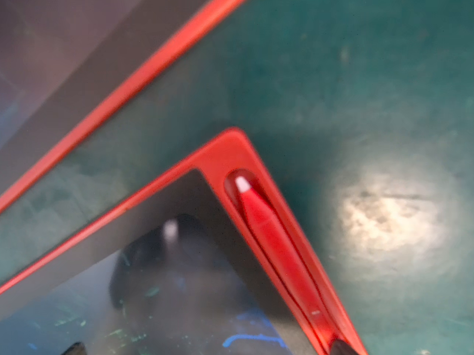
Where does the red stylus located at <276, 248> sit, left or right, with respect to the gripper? right
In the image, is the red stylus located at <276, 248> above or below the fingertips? above
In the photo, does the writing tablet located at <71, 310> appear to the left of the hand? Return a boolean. true
